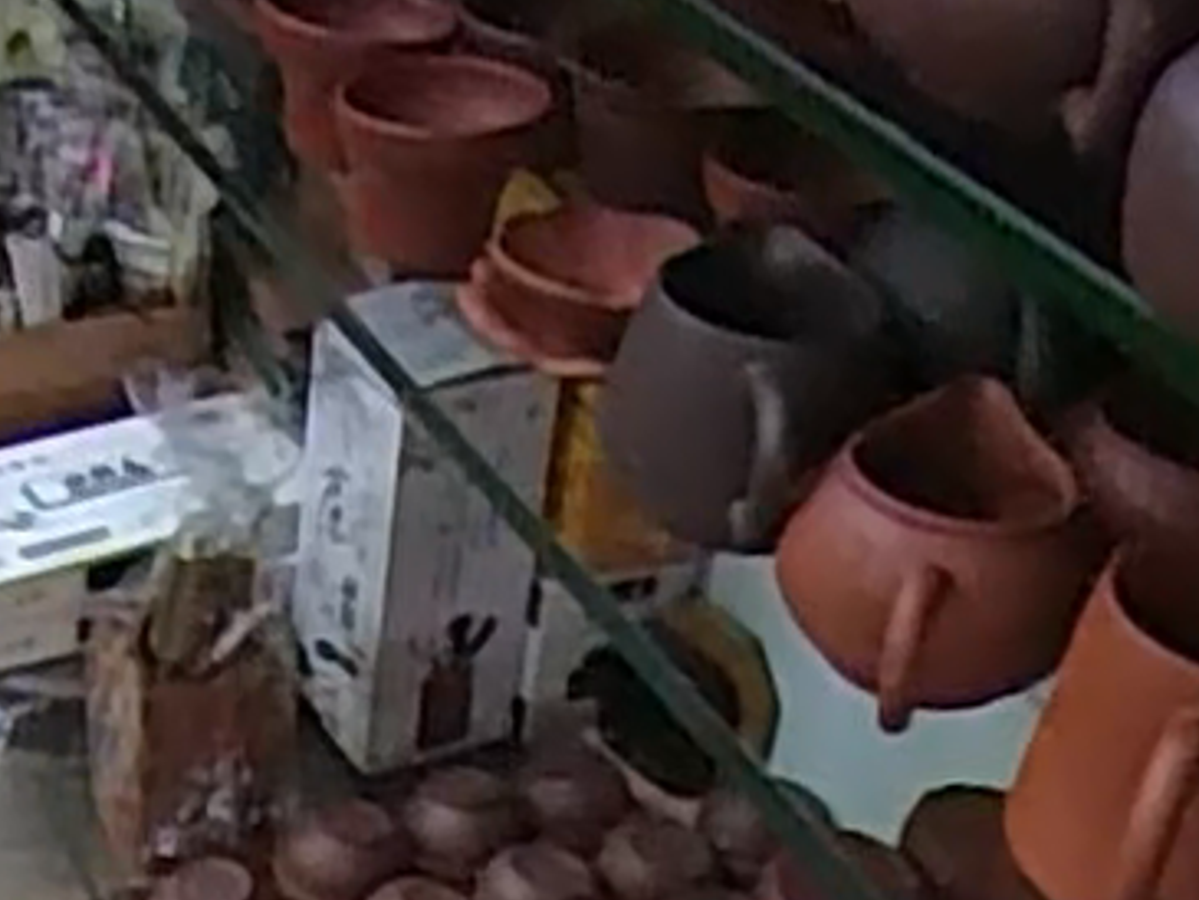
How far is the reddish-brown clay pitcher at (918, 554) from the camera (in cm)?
60.8
